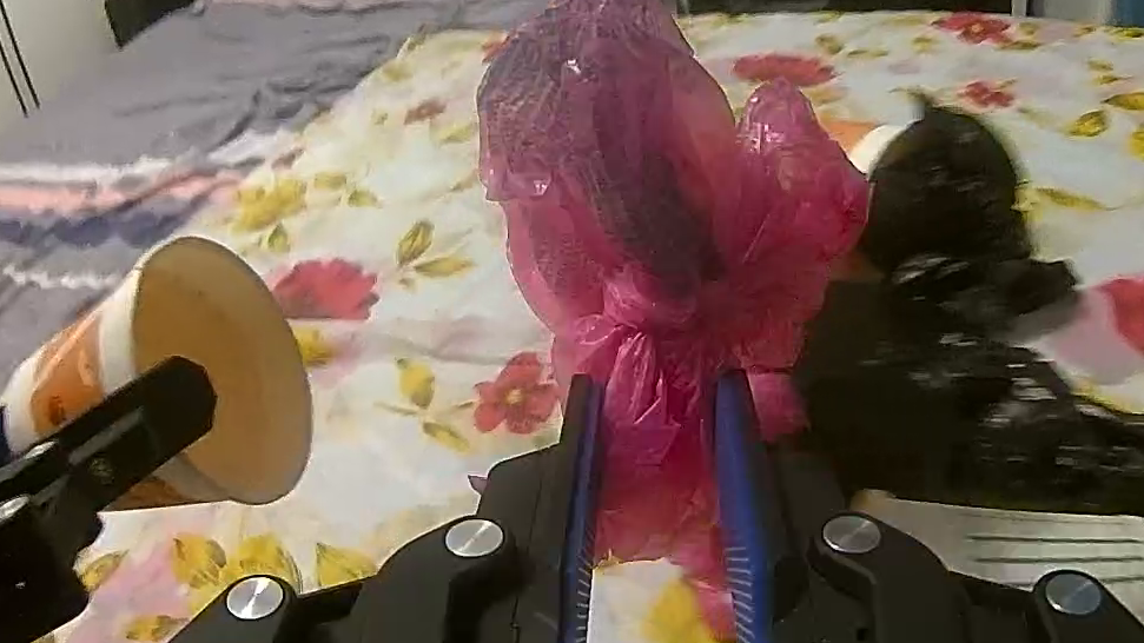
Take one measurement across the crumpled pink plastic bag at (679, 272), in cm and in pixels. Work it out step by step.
True span ≈ 5.8 cm
Edges: (537, 317), (867, 215)
Span in the image = sqrt((867 - 537)^2 + (317 - 215)^2) = 345 px
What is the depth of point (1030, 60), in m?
0.500
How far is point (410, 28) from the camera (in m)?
1.308
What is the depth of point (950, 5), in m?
1.448
